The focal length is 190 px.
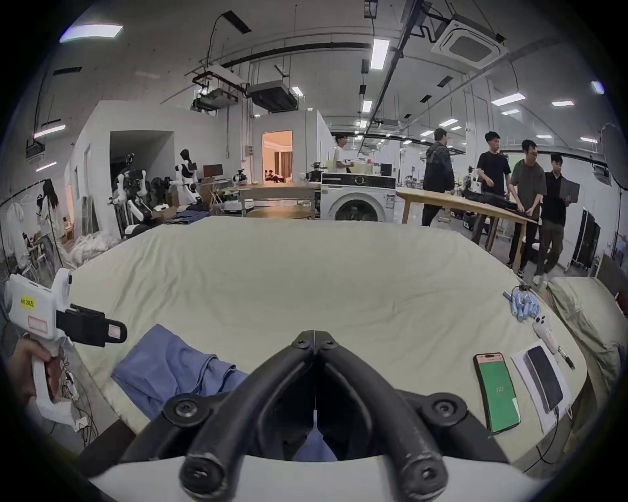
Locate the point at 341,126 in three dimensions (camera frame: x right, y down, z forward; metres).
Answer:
(1.135, -5.131, 6.508)

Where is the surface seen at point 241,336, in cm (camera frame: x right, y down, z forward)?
(-13.0, 15.3, 29.4)

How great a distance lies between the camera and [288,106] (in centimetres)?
473.5

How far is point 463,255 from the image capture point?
2.032ft

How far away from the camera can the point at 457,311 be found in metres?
0.336

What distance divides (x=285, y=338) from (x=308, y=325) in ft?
0.173

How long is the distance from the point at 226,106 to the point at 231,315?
22.682 ft

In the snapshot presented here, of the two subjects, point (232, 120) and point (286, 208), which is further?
point (232, 120)

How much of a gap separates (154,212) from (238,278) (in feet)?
10.260

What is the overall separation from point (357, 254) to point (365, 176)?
0.908 metres

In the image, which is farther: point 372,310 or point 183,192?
point 183,192

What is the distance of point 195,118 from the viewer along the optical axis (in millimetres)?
3802

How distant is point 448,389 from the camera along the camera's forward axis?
17.9 cm

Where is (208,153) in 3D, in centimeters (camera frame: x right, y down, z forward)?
(-326.9, -302.2, 463.3)

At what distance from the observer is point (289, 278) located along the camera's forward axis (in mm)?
485

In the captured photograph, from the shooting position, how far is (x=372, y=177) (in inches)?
50.57

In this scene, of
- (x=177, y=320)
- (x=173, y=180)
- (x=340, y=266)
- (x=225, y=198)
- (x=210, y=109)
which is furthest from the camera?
(x=210, y=109)

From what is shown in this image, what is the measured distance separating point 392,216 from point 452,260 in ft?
2.832

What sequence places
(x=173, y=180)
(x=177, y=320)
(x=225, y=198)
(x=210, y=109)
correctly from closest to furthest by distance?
(x=177, y=320)
(x=173, y=180)
(x=225, y=198)
(x=210, y=109)

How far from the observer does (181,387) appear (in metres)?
0.176

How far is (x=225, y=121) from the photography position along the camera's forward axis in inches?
189.12

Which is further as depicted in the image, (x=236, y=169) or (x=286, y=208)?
(x=236, y=169)

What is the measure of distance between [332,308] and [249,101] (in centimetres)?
723.9
